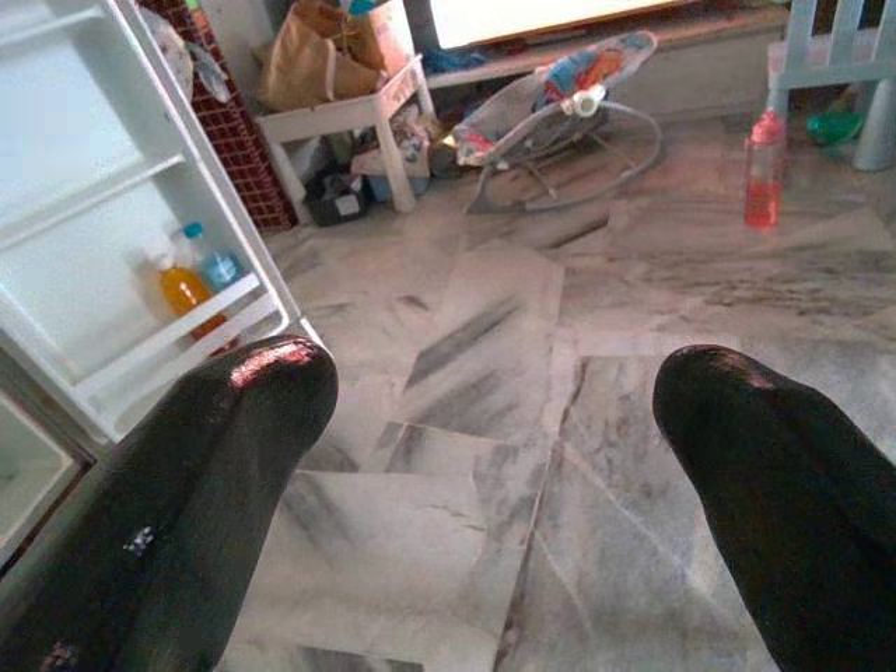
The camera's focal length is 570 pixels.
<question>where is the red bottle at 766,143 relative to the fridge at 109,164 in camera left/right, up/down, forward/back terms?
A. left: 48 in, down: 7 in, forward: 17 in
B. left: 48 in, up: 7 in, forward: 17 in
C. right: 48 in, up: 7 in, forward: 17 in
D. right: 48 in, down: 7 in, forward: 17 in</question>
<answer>C.</answer>
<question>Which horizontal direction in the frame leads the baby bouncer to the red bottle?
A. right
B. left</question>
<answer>A.</answer>
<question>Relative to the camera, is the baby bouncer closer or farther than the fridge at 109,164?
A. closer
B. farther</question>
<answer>B.</answer>
